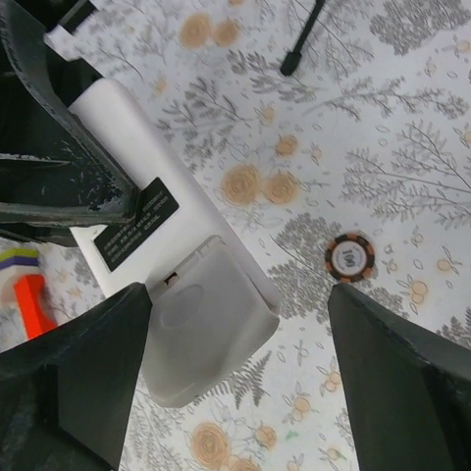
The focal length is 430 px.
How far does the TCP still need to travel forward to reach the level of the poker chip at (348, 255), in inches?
Looks like 5.0 in.
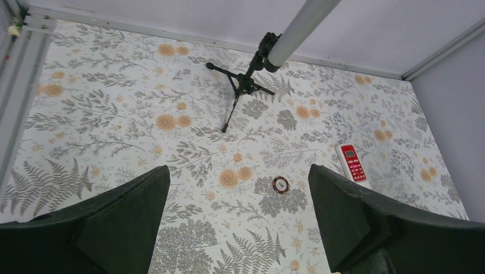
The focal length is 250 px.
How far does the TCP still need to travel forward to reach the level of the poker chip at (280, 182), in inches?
Looks like 8.0 in.
